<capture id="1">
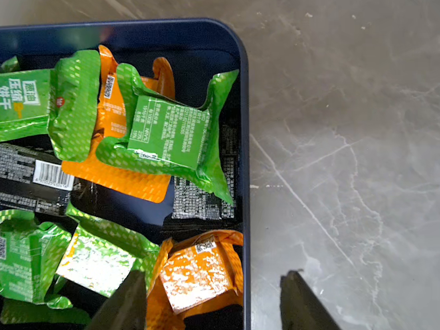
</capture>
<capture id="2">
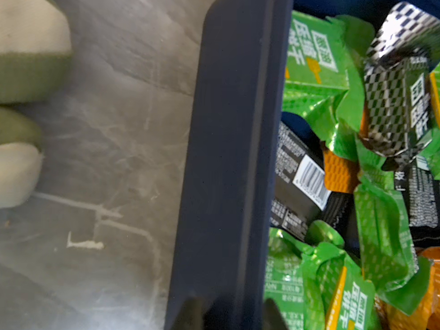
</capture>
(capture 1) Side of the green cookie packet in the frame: left.
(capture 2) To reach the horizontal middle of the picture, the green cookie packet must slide left.
